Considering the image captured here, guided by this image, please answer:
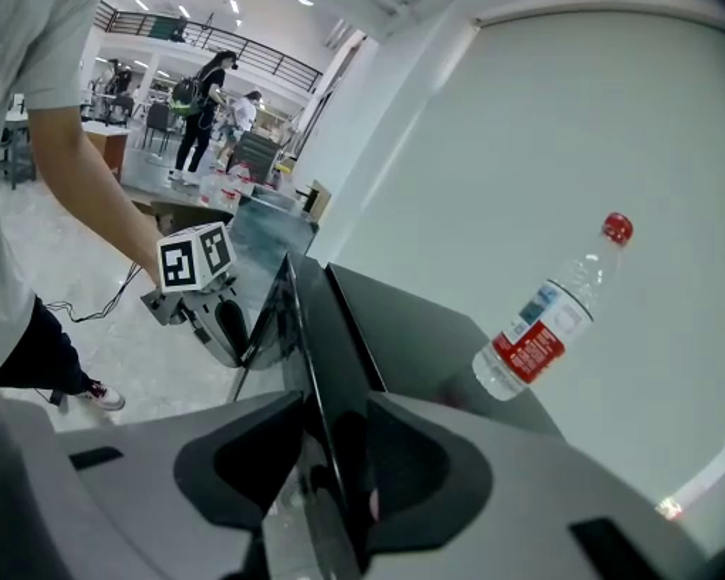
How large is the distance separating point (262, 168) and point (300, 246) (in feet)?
5.149

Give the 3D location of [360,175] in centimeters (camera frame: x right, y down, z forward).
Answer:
(0.0, -69.9, 122.0)

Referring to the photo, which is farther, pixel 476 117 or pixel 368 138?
pixel 368 138

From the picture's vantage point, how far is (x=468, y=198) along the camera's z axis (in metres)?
0.780

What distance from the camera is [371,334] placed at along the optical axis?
0.554ft

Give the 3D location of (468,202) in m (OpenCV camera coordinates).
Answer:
(0.421, -0.338, 0.779)

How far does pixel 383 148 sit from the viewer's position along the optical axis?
1160 millimetres

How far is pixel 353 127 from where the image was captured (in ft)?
4.504

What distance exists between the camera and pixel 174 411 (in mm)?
702

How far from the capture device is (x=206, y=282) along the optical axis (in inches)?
8.39

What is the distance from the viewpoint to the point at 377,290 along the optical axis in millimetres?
254

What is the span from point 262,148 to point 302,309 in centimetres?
275.5

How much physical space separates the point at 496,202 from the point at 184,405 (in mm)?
1594

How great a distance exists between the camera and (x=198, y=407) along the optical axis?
792mm

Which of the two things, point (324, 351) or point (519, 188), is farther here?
point (519, 188)

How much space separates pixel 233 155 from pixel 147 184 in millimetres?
1061

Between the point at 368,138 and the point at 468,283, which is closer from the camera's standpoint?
the point at 468,283

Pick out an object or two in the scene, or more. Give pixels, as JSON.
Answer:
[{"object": "bottle", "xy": [542, 327]}]
